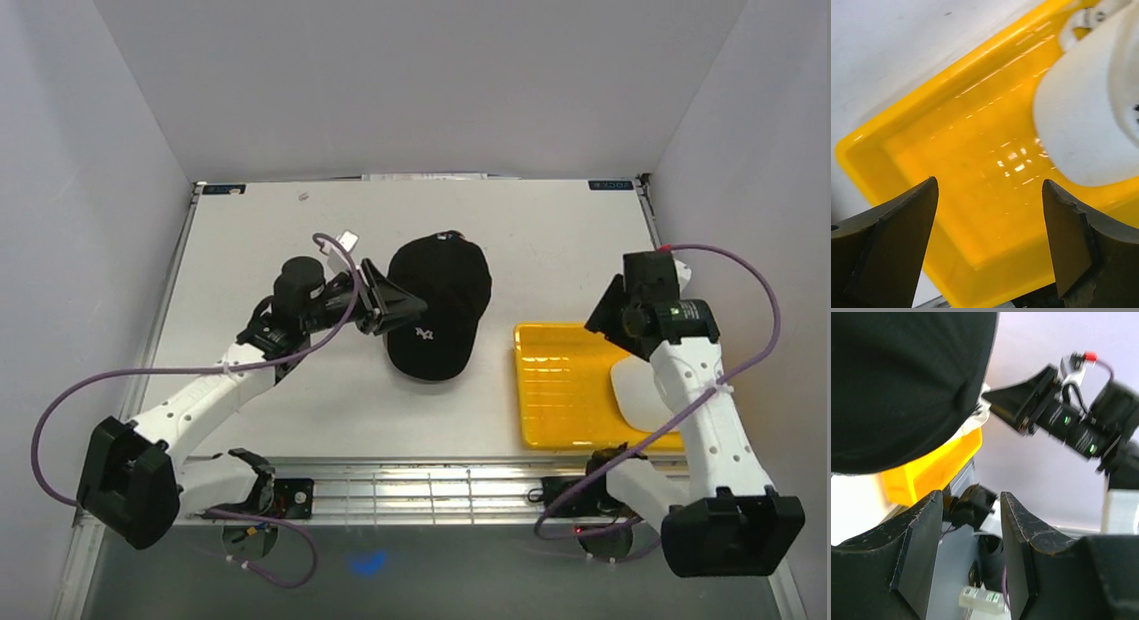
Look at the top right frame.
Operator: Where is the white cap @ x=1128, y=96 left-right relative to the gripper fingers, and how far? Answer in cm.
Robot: 11.2 to the right
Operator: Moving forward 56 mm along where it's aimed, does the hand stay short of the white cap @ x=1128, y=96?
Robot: Yes
